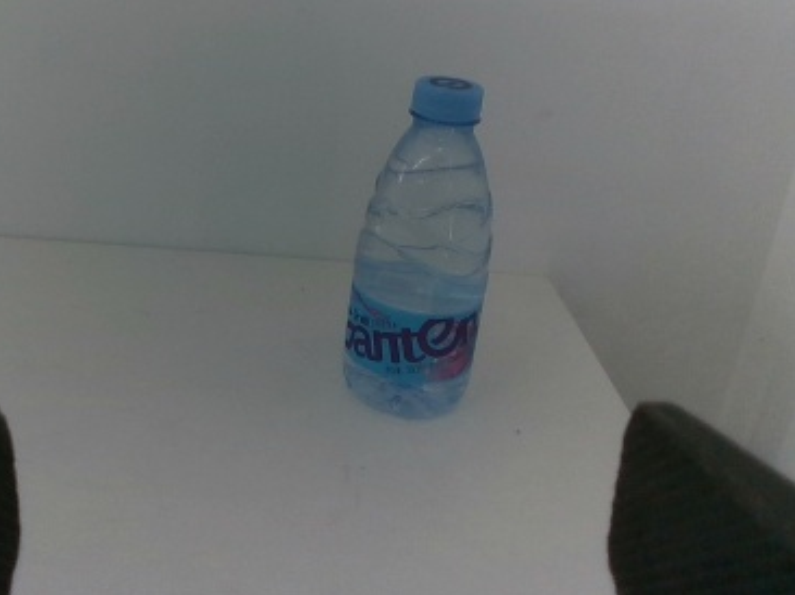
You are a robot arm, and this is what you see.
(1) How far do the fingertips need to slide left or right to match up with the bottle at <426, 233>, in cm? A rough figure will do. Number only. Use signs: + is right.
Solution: +6
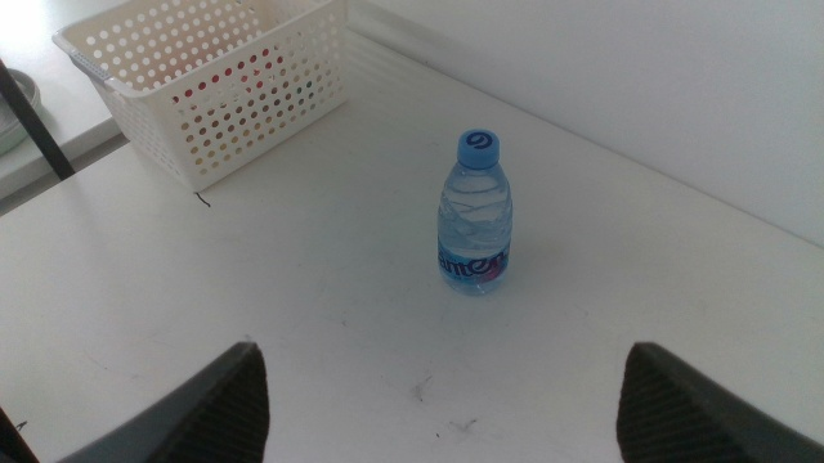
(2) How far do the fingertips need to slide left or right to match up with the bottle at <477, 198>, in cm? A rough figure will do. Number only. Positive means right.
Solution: +4
